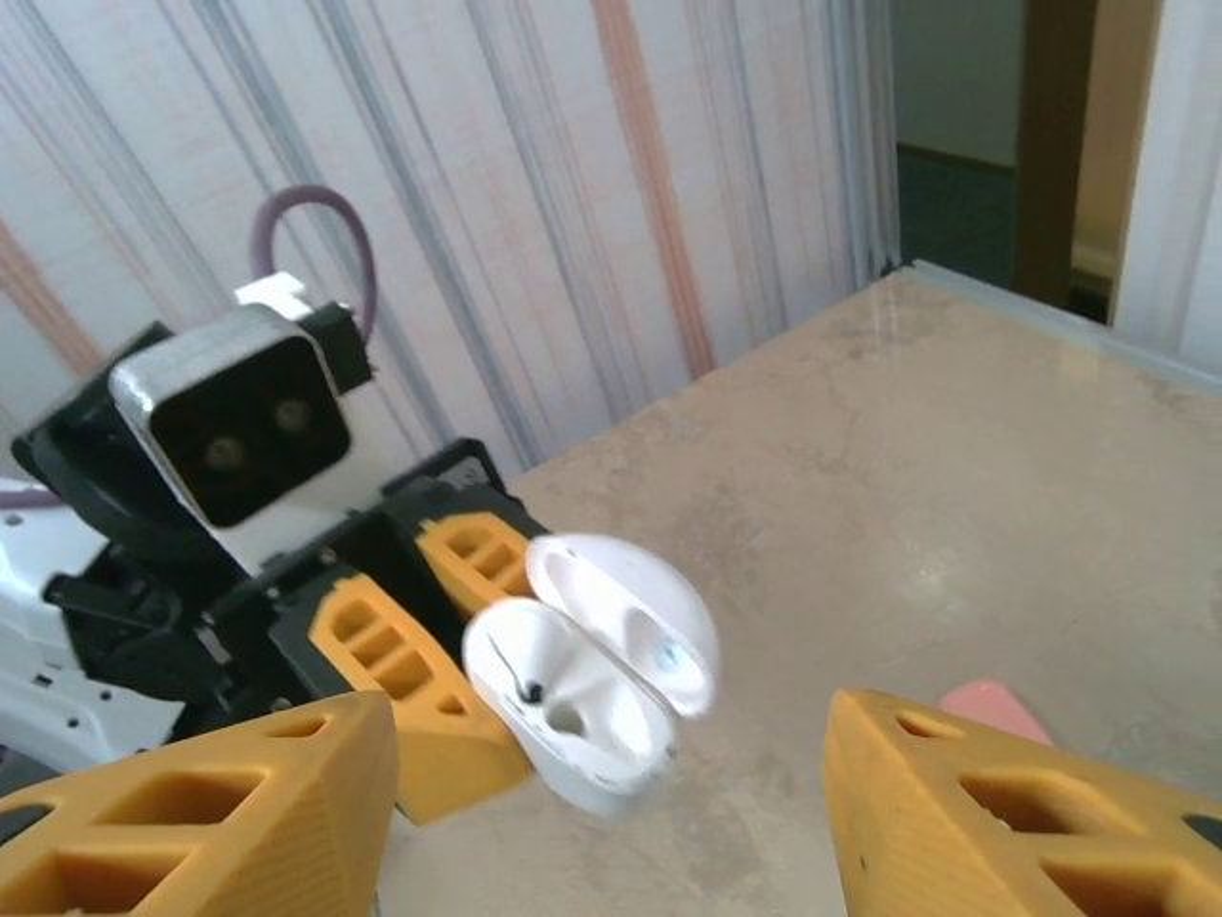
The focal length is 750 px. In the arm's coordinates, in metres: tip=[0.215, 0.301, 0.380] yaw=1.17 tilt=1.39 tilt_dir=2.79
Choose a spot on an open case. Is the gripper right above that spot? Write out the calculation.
Open case: pixel (568, 717)
Going straight down, the gripper lands: below the picture
Error right in the picture ≈ -0.019 m
Error up in the picture ≈ 0.030 m
Picture right, in the arm's axes = (cos(yaw), sin(yaw)) = (cos(1.17), sin(1.17)) = (0.390, 0.921)
Picture up, in the arm's axes = (-sin(yaw), cos(yaw)) = (-0.921, 0.390)
Move = error right * picture right + error up * picture up = -0.019 * (0.390, 0.921) + 0.030 * (-0.921, 0.390) = (-0.035, -0.006) m
New position = tip + move = (0.215, 0.301) + (-0.035, -0.006) = (0.180, 0.295) m
Distance to move = sqrt((-0.035)^2 + (-0.006)^2) = 0.036 m
Lined up (within 0.02 m)? 0.036 >= 0.02, so no
